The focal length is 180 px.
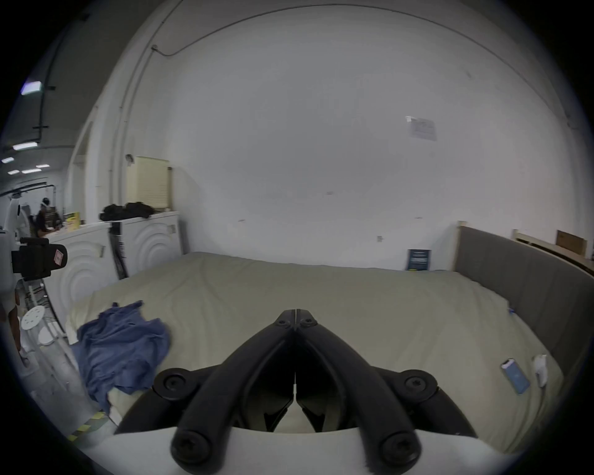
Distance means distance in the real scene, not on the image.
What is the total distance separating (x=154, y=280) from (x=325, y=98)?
61.69 inches

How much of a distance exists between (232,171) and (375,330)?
131.2cm

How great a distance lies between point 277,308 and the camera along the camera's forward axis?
24.59 inches

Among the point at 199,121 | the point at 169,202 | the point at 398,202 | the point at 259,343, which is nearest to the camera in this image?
the point at 259,343

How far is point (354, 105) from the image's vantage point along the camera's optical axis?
3.052 ft

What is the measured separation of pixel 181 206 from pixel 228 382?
5.731ft

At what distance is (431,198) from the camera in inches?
36.64

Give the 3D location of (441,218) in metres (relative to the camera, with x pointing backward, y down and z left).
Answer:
(-0.932, -0.132, -0.989)

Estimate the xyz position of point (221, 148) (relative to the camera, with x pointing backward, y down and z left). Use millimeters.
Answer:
(-1199, -713, 601)

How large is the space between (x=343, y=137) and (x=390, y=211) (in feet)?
1.860

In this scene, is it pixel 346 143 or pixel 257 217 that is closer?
pixel 346 143

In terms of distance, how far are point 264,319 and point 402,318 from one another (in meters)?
0.488

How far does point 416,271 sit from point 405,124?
98.5 centimetres

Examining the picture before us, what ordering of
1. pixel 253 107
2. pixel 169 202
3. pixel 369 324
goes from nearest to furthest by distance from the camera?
pixel 369 324, pixel 253 107, pixel 169 202

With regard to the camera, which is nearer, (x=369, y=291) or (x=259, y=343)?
(x=259, y=343)

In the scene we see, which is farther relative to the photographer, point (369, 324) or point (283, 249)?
point (283, 249)

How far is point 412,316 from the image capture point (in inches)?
20.15

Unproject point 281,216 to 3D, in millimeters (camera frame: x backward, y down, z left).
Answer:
(-1188, -143, 104)

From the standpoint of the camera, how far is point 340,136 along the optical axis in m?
1.001

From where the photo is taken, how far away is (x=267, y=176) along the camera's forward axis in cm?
116.0

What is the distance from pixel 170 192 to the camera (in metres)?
1.385

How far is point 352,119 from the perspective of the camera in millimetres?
957

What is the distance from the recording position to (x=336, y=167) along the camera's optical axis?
1048 millimetres
